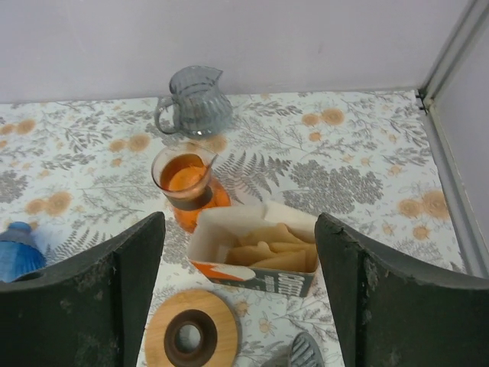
State the lateral offset of the wooden disc with respect to the gripper tips. [mm] Answer in a sentence. Answer: To line the gripper up with the wooden disc, it needs to move 55 millimetres left.
What's the approach distance from the fingertips to the wooden disc, in mm? Answer in a sentence. Answer: For the fingertips to be even with the wooden disc, the arm must advance 53 millimetres.
